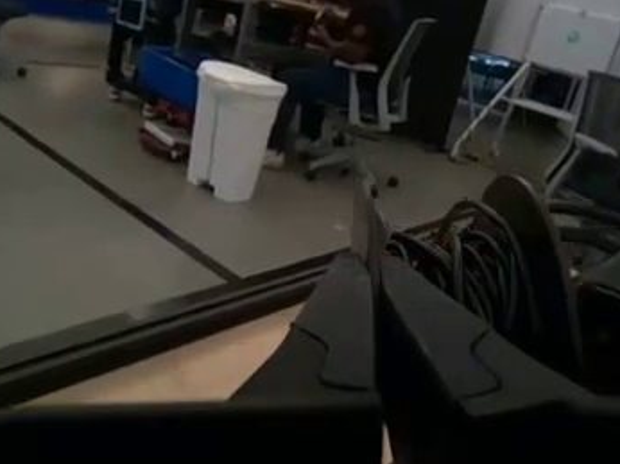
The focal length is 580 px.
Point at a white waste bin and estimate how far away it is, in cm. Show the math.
Position in the image: (239, 94)
Edges: (196, 122), (266, 144)
Apparent span = √((266 − 196)² + (144 − 122)²) = 73 px
True span ≈ 37.3 cm
Distance from the camera = focal length × true span ÷ apparent span = 580 × 37.3 ÷ 73 = 296.4 cm
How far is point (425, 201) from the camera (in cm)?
361.9
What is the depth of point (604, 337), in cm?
22.2
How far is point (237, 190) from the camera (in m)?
3.004
